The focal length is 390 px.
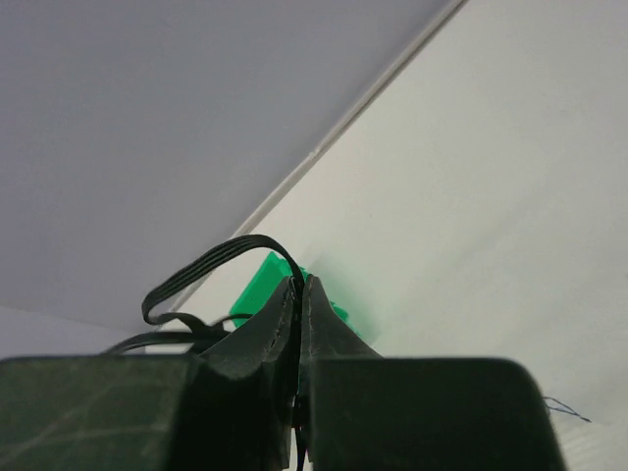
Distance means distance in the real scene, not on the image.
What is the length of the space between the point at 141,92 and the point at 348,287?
1.395 ft

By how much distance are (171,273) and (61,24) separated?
1.715ft

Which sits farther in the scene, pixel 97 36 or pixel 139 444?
pixel 97 36

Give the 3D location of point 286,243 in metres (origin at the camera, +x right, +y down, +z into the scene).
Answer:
(-0.053, 0.010, 0.689)

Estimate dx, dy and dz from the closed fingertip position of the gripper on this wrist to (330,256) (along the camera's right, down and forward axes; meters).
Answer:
(0.027, 0.009, 0.452)

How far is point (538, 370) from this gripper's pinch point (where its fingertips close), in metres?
0.316

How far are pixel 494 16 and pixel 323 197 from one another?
0.368 m

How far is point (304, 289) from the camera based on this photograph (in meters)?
0.128

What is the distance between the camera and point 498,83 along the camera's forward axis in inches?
19.94

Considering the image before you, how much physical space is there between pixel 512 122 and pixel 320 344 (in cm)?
48.6

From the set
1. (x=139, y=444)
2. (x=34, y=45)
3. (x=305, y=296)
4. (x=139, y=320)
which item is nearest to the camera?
(x=139, y=444)

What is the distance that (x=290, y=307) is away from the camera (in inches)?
4.39

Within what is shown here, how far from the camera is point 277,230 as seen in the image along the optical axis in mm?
720

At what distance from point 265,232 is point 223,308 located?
169mm

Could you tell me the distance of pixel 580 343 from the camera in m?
0.344

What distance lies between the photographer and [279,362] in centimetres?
7.4

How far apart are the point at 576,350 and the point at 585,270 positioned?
0.249ft

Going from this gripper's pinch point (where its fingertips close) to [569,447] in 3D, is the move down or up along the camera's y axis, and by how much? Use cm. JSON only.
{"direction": "down", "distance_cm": 15.7}

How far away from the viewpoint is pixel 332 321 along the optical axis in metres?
0.100

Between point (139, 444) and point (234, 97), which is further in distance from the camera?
point (234, 97)

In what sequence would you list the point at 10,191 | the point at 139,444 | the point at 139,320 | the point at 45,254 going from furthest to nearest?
the point at 139,320 > the point at 45,254 > the point at 10,191 > the point at 139,444

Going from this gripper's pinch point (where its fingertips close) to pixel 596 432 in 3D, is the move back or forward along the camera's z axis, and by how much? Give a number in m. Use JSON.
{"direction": "forward", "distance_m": 0.166}

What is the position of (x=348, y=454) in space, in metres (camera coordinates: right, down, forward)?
(0.002, 0.016, 0.029)

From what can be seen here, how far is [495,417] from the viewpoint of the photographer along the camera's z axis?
0.100ft

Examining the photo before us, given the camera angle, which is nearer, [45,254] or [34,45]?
[34,45]

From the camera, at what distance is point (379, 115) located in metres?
0.645

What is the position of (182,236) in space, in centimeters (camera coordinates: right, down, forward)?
(-28.1, -0.2, 81.2)
